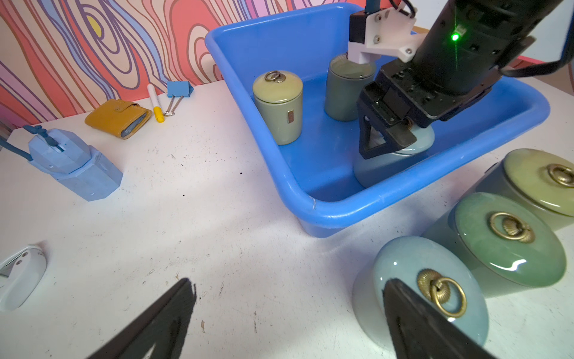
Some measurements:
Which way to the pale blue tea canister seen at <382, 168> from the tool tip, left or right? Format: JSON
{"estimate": "right"}
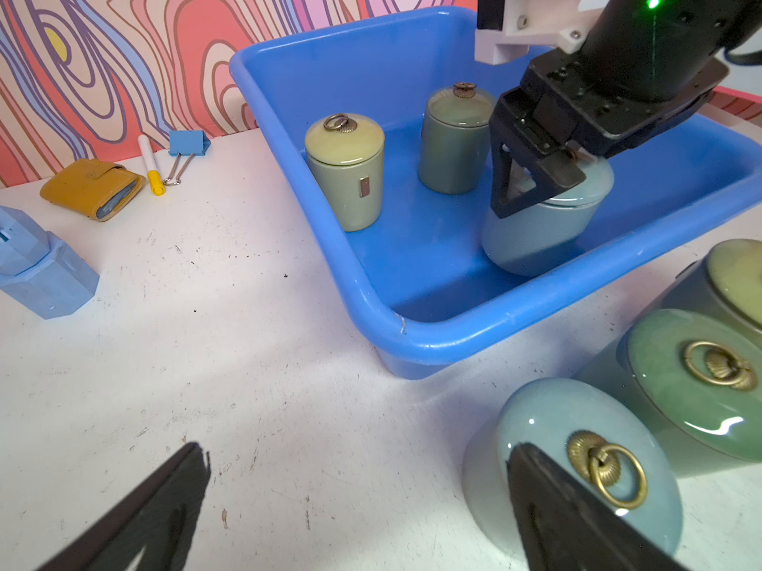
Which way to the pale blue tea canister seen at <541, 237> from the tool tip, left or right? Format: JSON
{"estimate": "right"}
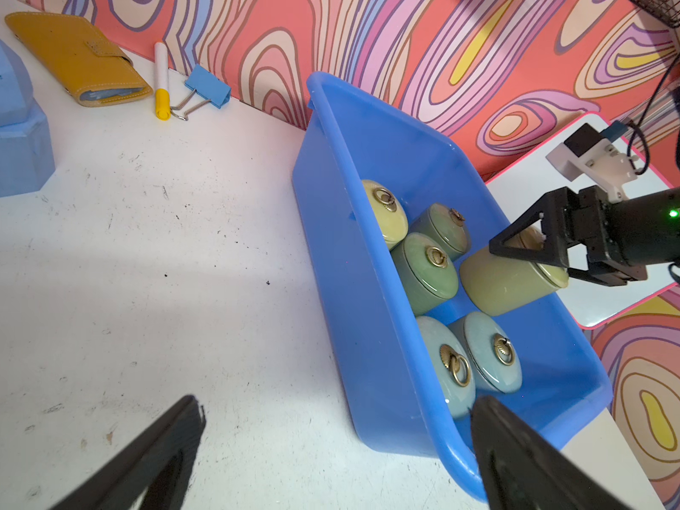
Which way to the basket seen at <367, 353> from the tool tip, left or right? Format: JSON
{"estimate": "right"}
